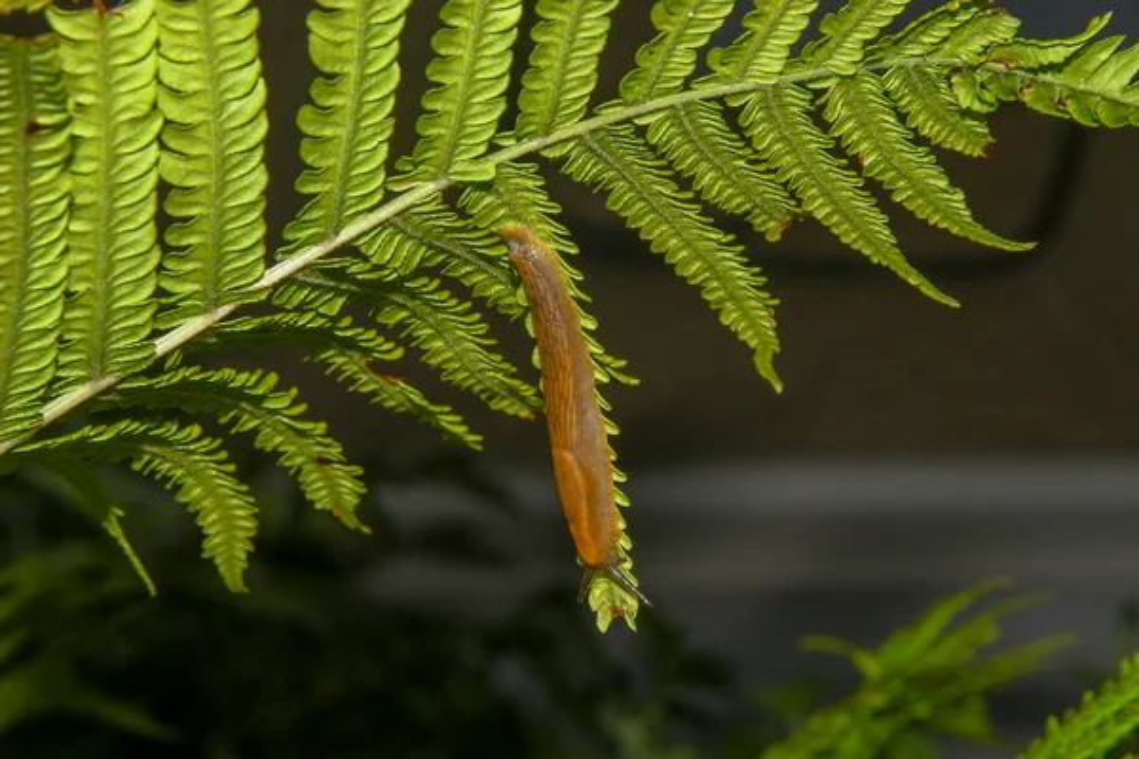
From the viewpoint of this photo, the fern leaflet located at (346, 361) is 40cm away.
